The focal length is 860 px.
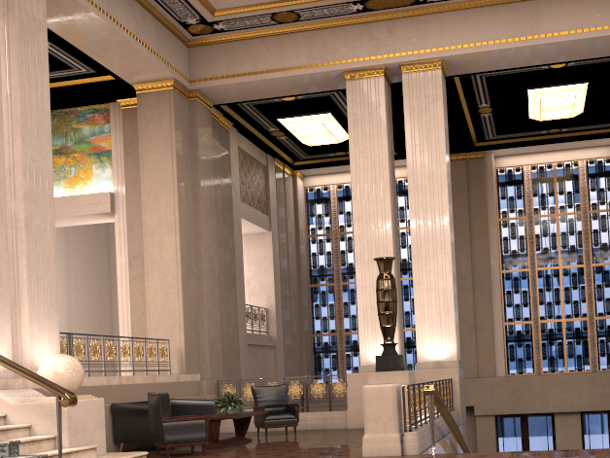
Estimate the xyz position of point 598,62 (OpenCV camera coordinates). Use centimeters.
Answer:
(549, -308, 1625)

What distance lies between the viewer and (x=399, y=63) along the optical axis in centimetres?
1552

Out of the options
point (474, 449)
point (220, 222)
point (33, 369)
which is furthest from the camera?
point (474, 449)

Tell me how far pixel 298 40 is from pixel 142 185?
382 centimetres

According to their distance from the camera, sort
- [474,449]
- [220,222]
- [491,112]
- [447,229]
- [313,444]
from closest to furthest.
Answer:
[313,444]
[447,229]
[220,222]
[491,112]
[474,449]

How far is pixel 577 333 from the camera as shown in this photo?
20999 millimetres

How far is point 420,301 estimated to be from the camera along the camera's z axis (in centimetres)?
1485

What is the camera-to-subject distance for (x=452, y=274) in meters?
14.8

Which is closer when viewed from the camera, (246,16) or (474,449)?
(246,16)

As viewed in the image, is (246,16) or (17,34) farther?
(246,16)

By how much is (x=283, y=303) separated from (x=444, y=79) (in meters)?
7.61

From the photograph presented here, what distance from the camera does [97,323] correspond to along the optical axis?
77.7 feet

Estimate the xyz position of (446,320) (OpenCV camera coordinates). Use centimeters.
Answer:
(245, 157, 1467)

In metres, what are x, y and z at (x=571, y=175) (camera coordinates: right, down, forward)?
(6.74, -1.35, 21.67)

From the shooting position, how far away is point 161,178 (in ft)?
51.6

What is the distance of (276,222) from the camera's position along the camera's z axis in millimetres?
21285

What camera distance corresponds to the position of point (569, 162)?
21.7 meters

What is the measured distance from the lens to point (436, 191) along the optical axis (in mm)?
15069

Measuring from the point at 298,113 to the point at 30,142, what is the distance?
8180 mm

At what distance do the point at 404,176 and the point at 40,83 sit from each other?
12.6 meters

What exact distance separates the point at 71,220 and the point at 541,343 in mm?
11661

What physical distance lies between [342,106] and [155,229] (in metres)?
5.06

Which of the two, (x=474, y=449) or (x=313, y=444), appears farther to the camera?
(x=474, y=449)
